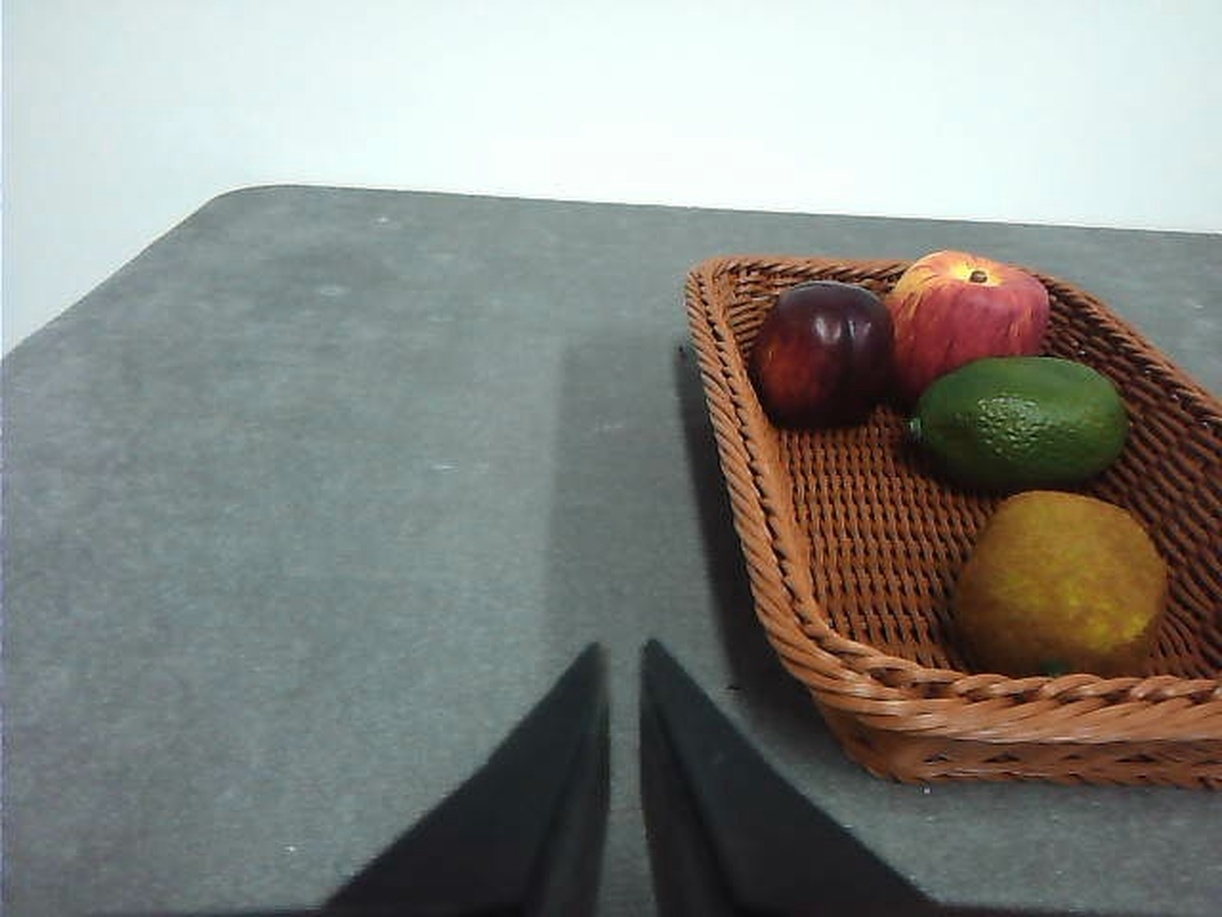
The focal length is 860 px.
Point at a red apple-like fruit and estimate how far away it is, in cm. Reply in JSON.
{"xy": [970, 314], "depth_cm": 36.9}
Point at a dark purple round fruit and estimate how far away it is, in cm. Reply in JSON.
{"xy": [823, 354], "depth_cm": 36.6}
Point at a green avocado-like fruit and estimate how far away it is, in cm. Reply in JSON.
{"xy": [1018, 421], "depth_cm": 33.2}
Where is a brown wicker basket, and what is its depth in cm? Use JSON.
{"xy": [764, 480], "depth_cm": 27.0}
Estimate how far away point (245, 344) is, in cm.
45.9
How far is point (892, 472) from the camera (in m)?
0.370
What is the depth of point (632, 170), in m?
0.700
